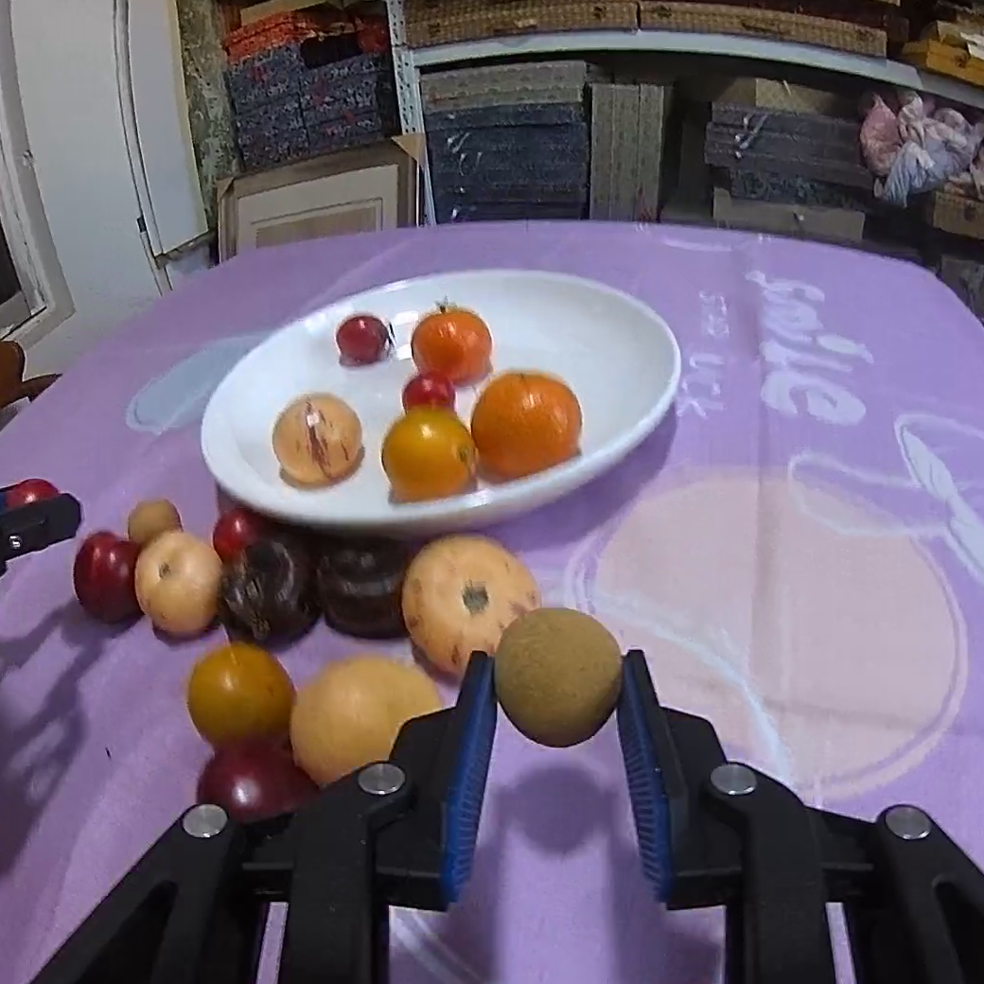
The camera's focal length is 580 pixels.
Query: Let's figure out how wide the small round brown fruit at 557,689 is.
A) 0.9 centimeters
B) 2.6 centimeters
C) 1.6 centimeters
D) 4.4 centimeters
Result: B) 2.6 centimeters
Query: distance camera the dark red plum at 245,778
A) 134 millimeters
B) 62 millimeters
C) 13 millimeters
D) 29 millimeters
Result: A) 134 millimeters
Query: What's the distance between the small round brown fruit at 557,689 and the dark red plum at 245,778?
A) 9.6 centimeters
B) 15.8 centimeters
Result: A) 9.6 centimeters
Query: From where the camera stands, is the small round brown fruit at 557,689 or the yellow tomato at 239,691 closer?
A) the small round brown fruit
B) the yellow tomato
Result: A) the small round brown fruit
